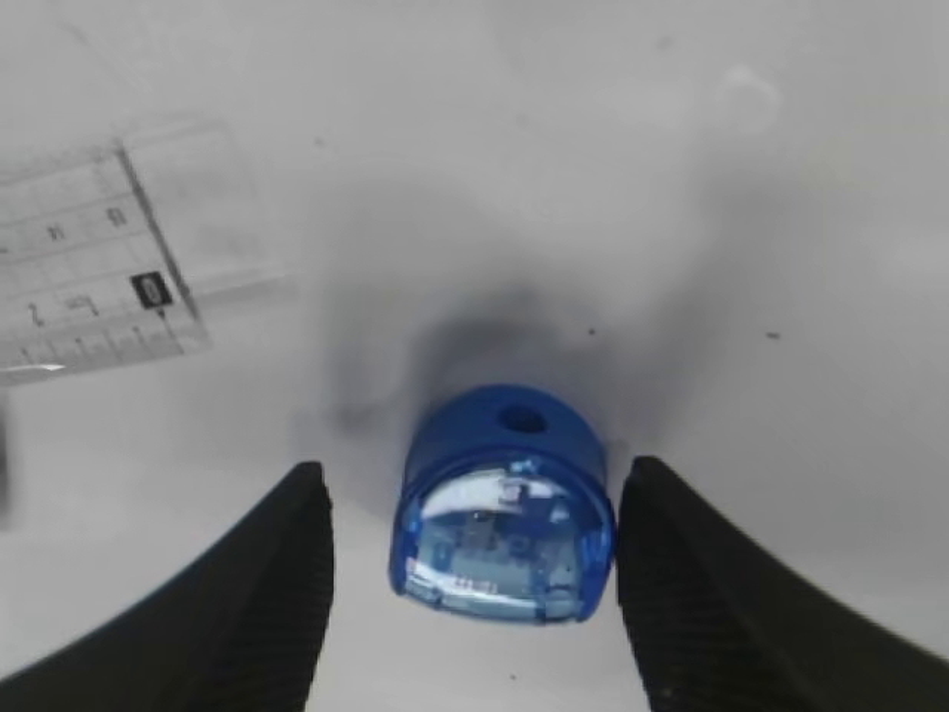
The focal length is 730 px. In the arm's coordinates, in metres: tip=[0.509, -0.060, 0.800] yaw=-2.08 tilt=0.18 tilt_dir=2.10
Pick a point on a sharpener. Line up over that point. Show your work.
Sharpener: pixel (504, 509)
Spot straight below the gripper: (470, 483)
Offset right in the image ≈ 0.006 m
Offset up in the image ≈ 0.001 m
Image right, in the arm's axes = (cos(yaw), sin(yaw)) = (cos(-2.08), sin(-2.08)) = (-0.487, -0.873)
Image up, in the arm's axes = (-sin(yaw), cos(yaw)) = (0.873, -0.487)
Move = offset right × image right + offset up × image up = 0.006 × (-0.487, -0.873) + 0.001 × (0.873, -0.487) = (-0.002, -0.006) m
New position = tip + move = (0.509, -0.060) + (-0.002, -0.006) = (0.507, -0.066) m
Distance to move = √((-0.002)² + (-0.006)²) = 0.006 m
Lined up before the move (within 0.02 m)? 0.006 < 0.02, so yes
